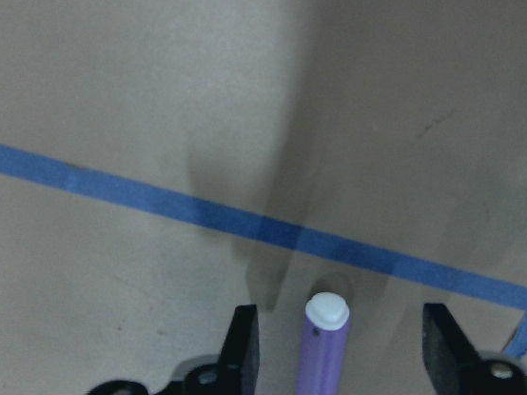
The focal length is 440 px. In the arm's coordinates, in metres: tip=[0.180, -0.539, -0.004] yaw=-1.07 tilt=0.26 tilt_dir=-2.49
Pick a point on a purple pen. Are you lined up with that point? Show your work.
Purple pen: at (326, 311)
Spot straight below the gripper: (339, 326)
Gap right in the picture ≈ -0.005 m
Gap up in the picture ≈ 0.010 m
Picture right, in the arm's axes = (cos(yaw), sin(yaw)) = (cos(-1.07), sin(-1.07)) = (0.480, -0.877)
Picture up, in the arm's axes = (-sin(yaw), cos(yaw)) = (0.877, 0.480)
Move = gap right × picture right + gap up × picture up = -0.005 × (0.480, -0.877) + 0.010 × (0.877, 0.480) = (0.006, 0.009) m
New position = tip + move = (0.180, -0.539) + (0.006, 0.009) = (0.186, -0.530) m
Length of the move = √(0.006² + 0.009²) = 0.011 m
Lined up (within 0.02 m)? 0.011 < 0.02, so yes
